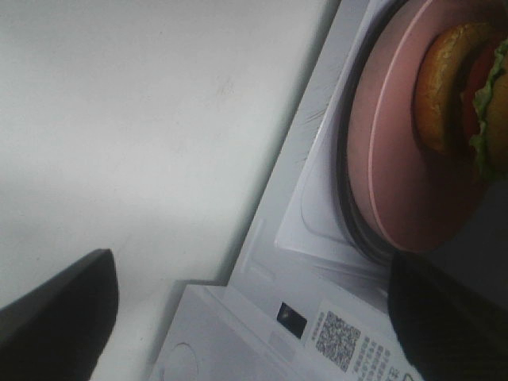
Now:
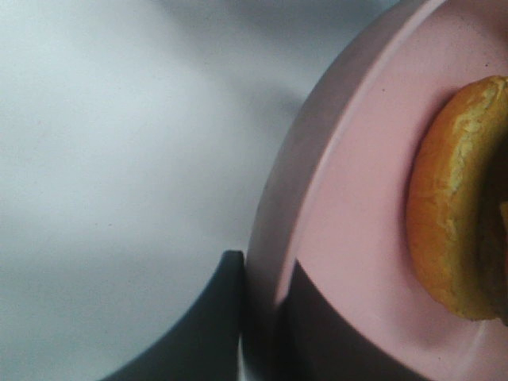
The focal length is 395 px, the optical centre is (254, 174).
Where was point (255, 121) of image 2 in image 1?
[60, 90]
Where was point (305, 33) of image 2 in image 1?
out of view
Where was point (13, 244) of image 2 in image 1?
out of view
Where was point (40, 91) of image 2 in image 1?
out of view
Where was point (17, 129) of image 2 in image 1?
out of view
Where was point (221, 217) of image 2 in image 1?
[26, 214]
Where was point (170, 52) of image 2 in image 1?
out of view
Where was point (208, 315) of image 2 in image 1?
on the gripper
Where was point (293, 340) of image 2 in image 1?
on the gripper
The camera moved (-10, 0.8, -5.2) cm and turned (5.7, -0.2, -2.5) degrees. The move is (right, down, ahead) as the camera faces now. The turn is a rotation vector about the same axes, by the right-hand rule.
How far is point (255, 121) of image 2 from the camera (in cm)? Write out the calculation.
In image 1: (60, 90)
Lens distortion: small
Without the rotation = (60, 90) rotated by (-5.7, 0.2, 2.5) degrees = (68, 122)
Parallax in x = 68 − 255 = -187 px
Pixels from centre = 68 − 254 = -186 px
Depth = (focal length × move right − pixels from centre × move ahead) / parallax = (395 × (-10) − (-186) × (-5.2)) / (-187) = (-3950 − 967.2) / (-187) = -4917.2 / (-187) = 26.3 cm
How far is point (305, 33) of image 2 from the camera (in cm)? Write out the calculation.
In image 1: out of view, so can't triangulate
Estimated depth ≈ 27.7 cm
